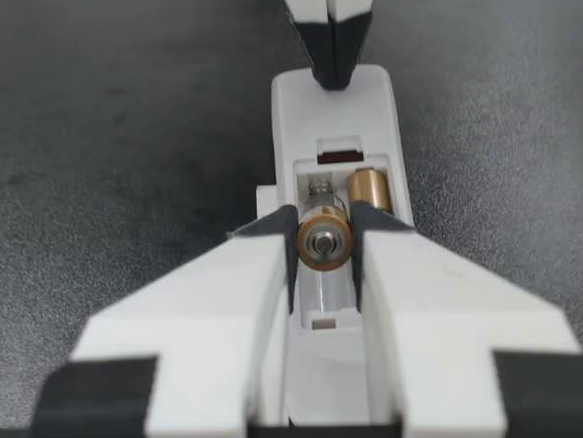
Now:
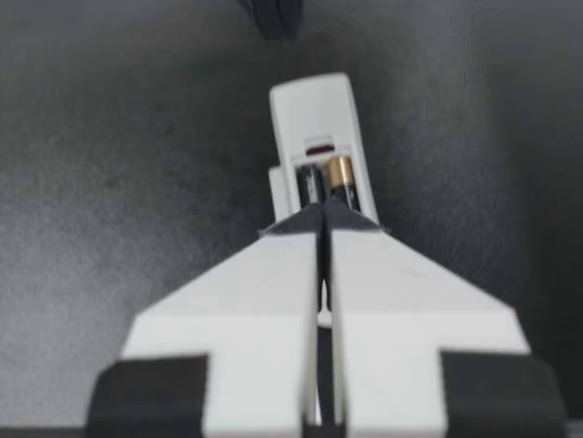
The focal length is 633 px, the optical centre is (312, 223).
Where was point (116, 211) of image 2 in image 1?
[15, 218]
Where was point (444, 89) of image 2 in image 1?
[523, 107]
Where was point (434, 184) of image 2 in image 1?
[506, 234]
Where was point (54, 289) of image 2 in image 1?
out of view
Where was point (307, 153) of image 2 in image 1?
[320, 160]
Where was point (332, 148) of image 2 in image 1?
[359, 156]
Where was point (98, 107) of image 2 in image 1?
[26, 76]
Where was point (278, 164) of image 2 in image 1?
[271, 179]
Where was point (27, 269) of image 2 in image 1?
out of view
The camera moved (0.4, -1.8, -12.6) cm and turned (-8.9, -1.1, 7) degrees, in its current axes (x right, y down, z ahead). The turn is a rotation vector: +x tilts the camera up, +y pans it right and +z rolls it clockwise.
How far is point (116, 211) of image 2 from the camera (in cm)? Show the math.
Same point in image 1: (15, 218)
Lens distortion: small
Without the rotation = (15, 218) rotated by (8.9, 1.1, -7) degrees = (23, 155)
Parallax in x = 23 − 116 = -93 px
Pixels from centre = 23 − 312 = -289 px
Depth = (focal length × move right − pixels from centre × move ahead) ÷ parallax = (633 × 0.4 − (-289) × (-12.6)) ÷ (-93) = (253.2 − 3641.4) ÷ (-93) = -3388.2 ÷ (-93) = 36.4 cm
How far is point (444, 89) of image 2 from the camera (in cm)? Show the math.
Same point in image 1: (523, 107)
Lens distortion: small
Without the rotation = (523, 107) rotated by (8.9, 1.1, -7) degrees = (524, -27)
Parallax in y = -27 − 89 = -116 px
Pixels from centre = -27 − 223 = -250 px
Depth = (focal length × move down − pixels from centre × move ahead) ÷ parallax = (633 × (-1.8) − (-250) × (-12.6)) ÷ (-116) = (-1139.4 − 3150) ÷ (-116) = -4289.4 ÷ (-116) = 37.0 cm
